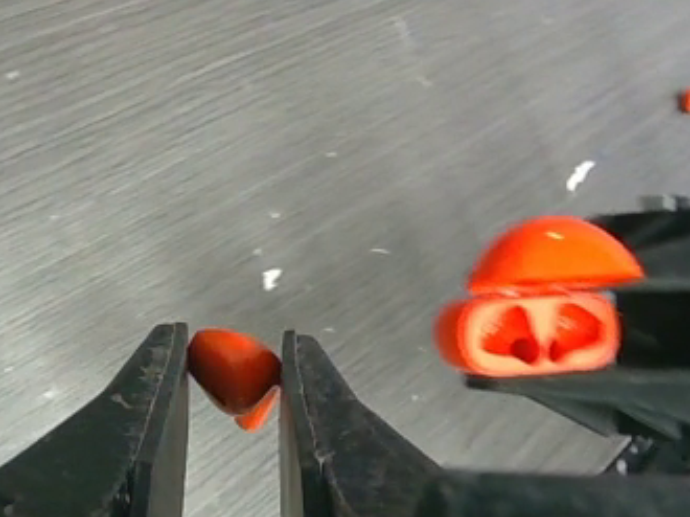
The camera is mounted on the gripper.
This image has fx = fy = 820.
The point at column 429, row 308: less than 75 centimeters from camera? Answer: Yes
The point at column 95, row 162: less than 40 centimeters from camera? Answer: Yes
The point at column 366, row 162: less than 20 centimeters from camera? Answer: No
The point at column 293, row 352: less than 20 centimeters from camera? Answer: Yes
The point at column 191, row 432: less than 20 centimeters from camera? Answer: No
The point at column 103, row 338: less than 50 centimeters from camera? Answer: Yes
